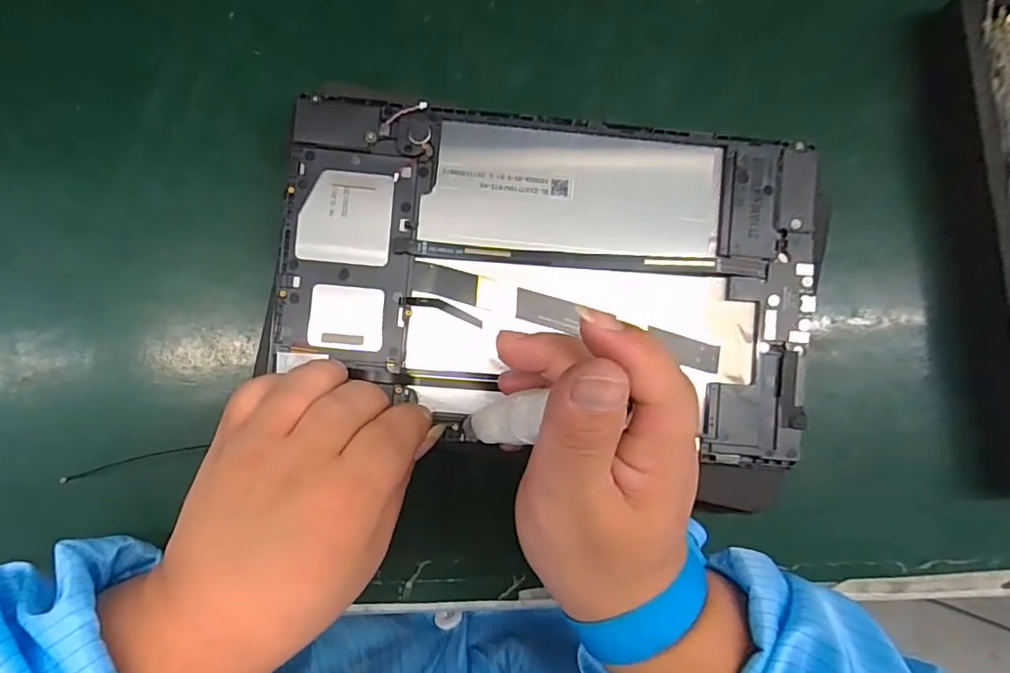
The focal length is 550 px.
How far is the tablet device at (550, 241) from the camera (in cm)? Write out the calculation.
Endpoints: (280, 251), (816, 309)
Physical size: about 24.4 cm
Size in the image = sqrt((816 - 280)^2 + (309 - 251)^2) = 539 px
Depth = focal length * physical size / size in the image = 550 * 24.4 / 539 = 24.9 cm
